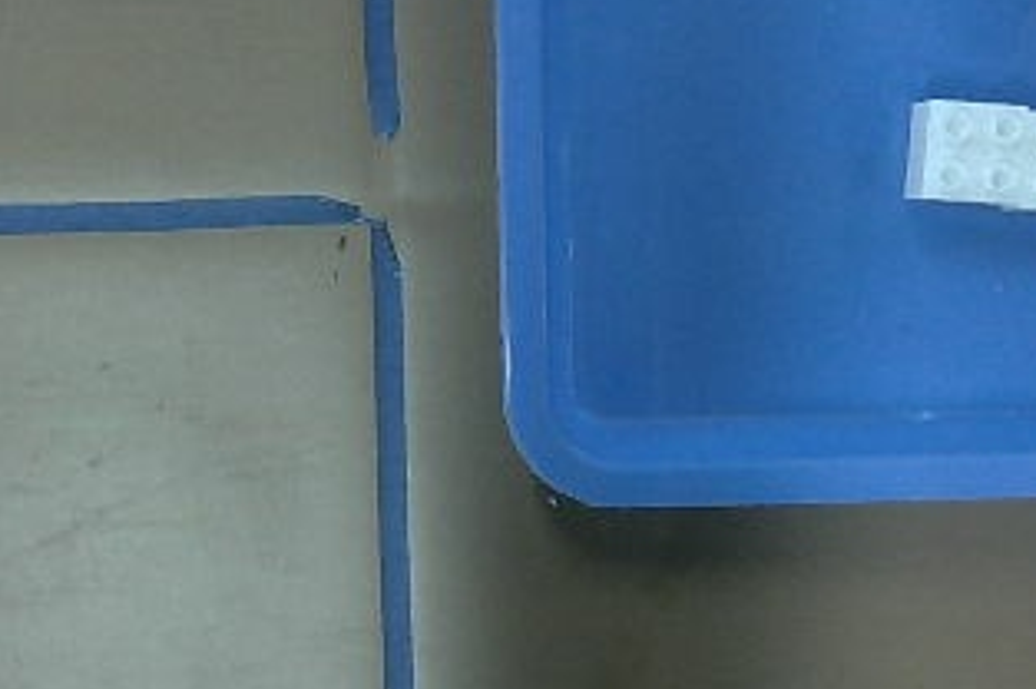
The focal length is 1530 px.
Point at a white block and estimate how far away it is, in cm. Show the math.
Position in the image: (988, 154)
Opposite edges: (1011, 206), (1020, 107)
Size in the image = sqrt((1020 - 1011)**2 + (206 - 107)**2) = 99 px
True size ~ 3.2 cm
Depth = focal length * true size / size in the image = 1530 * 3.2 / 99 = 49.5 cm
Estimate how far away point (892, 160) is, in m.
0.512
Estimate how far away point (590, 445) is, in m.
0.499
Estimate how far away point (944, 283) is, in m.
0.516
